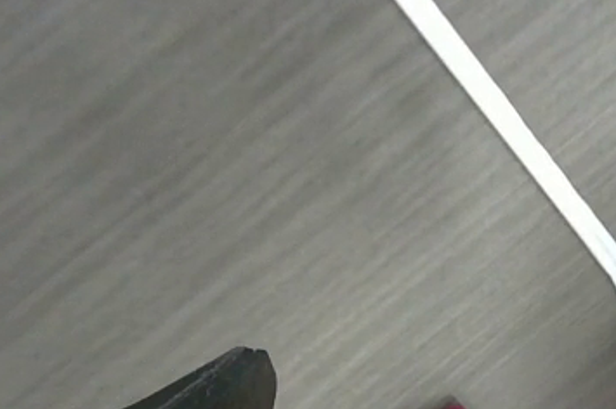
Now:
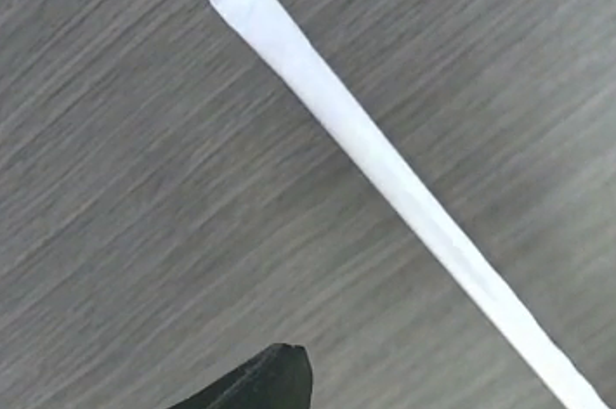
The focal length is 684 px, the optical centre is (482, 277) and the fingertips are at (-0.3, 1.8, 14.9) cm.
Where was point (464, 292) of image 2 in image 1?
[472, 104]
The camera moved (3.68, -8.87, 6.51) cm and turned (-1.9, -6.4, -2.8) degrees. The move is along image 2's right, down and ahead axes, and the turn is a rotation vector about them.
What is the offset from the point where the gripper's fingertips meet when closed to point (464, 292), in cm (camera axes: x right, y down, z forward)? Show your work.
Same point in image 1: (472, 104)
Lens distortion: small
Corrected for the turn = (472, 104) rotated by (1.9, 6.4, 2.8) degrees = (558, 80)
Shift in y = 80 - 292 = -212 px
Pixels from centre = 80 - 277 = -197 px
Depth = (focal length × move down - pixels from centre × move ahead) / shift = (684 × (-8.87) - (-197) × 6.51) / (-212) = (-6067.08 - (-1282.47)) / (-212) = -4784.61 / (-212) = 22.6 cm
Right of the camera = (x - centre x) × depth / focal length = (464 - 482) × 22.6 / 684 = -0.6 cm
Down from the camera = (y - centre y) × depth / focal length = (292 - 277) × 22.6 / 684 = 0.5 cm
Offset = (right, down, depth) - fingertips = (-0.6, 0.5, 22.6) - (-0.3, 1.8, 14.9) = (-0.3, -1.3, 7.7) cm
Between the fingers? no
